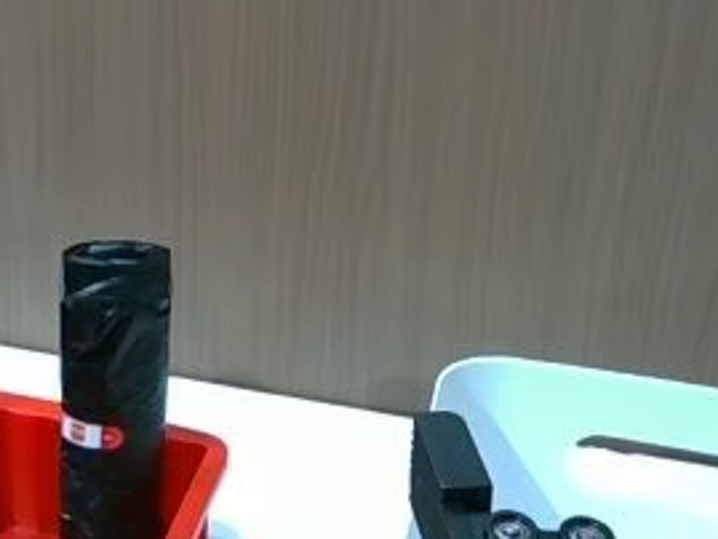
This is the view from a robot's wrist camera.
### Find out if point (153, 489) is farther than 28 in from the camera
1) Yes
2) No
2)

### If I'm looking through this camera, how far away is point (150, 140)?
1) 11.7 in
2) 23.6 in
2)

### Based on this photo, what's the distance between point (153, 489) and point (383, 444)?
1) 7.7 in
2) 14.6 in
1)

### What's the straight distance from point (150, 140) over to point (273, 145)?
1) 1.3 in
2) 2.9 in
2)

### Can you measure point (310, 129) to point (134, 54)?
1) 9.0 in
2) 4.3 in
2)

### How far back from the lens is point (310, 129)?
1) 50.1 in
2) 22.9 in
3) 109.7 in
2)

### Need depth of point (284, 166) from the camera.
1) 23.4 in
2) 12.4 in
1)

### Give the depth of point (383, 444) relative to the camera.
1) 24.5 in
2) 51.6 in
1)

